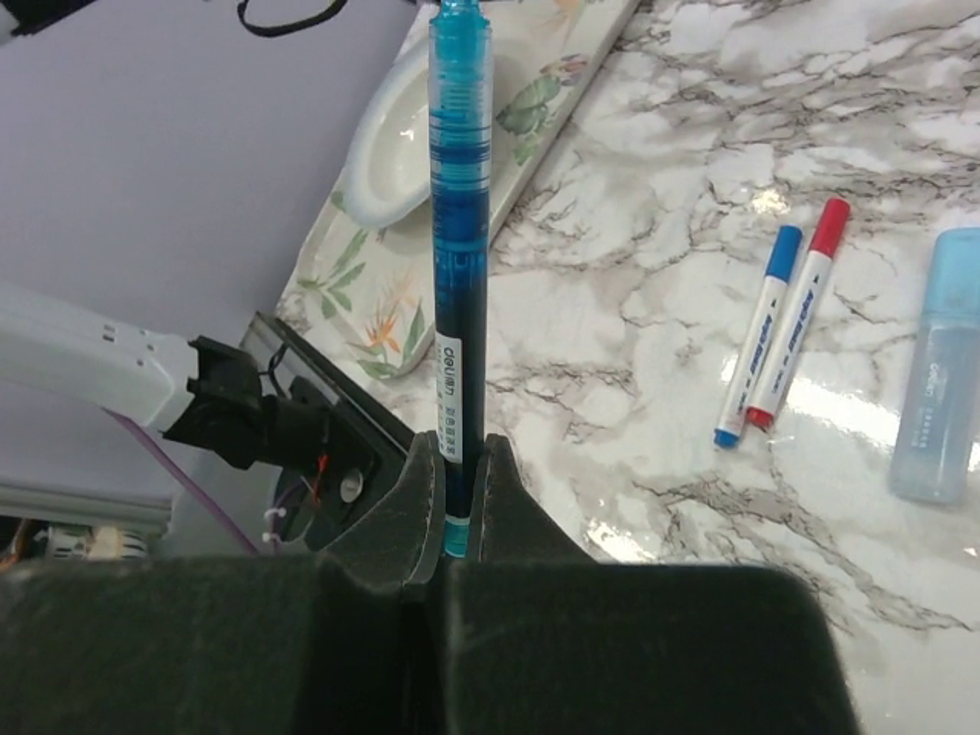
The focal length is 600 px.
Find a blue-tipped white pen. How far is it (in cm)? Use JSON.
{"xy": [787, 241], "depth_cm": 31.9}
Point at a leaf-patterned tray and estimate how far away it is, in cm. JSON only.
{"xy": [359, 290], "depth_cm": 62.2}
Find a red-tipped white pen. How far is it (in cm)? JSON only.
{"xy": [801, 305], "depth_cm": 30.2}
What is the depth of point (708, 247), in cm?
35.9
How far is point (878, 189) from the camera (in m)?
0.302
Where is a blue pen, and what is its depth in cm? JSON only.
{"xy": [461, 57], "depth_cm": 8.5}
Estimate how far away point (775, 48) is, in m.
0.369
